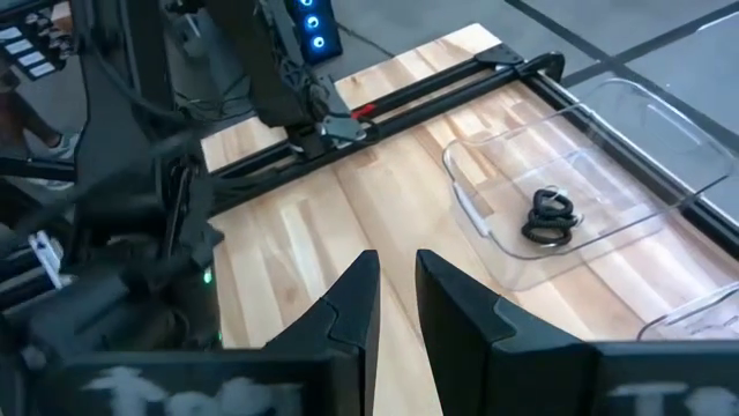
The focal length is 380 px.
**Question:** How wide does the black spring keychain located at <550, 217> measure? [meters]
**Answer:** About 0.053 meters, judging by the image.

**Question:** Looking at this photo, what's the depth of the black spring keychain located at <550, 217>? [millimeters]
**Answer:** Somewhere near 457 millimeters.

